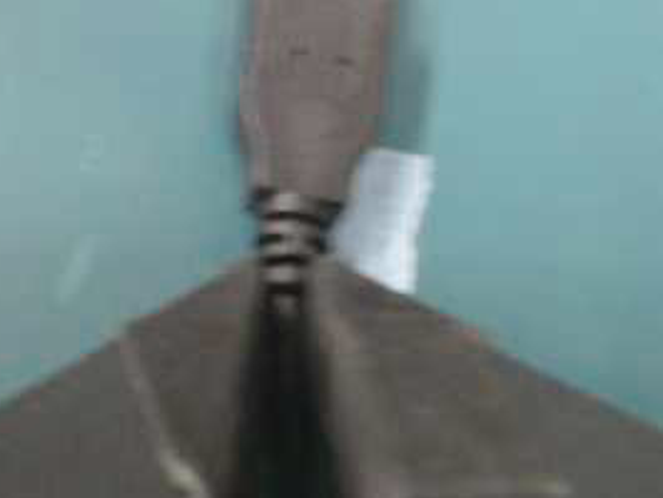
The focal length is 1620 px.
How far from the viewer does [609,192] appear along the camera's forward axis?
0.159 meters

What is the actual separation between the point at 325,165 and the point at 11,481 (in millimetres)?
80

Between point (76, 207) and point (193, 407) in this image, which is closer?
point (193, 407)

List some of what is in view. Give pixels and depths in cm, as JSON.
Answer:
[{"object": "plug", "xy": [317, 48], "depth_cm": 16.6}]

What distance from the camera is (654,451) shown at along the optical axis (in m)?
0.092

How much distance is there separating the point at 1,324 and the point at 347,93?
0.144 ft

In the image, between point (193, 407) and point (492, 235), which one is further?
point (492, 235)

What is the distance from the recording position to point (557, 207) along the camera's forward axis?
157mm

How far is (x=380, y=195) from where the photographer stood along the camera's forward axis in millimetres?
164

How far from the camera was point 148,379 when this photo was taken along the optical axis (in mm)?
109

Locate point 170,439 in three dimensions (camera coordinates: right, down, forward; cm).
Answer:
(-0.9, 1.1, 9.5)

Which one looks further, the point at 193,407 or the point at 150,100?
the point at 150,100

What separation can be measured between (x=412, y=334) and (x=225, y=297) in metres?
0.021

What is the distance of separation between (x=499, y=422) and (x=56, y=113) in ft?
0.231

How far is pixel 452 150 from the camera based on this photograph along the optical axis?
15.9cm

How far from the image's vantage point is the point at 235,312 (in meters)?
0.129

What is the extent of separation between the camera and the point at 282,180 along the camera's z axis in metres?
0.161

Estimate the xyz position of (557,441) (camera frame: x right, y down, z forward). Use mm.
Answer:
(13, 11, 93)
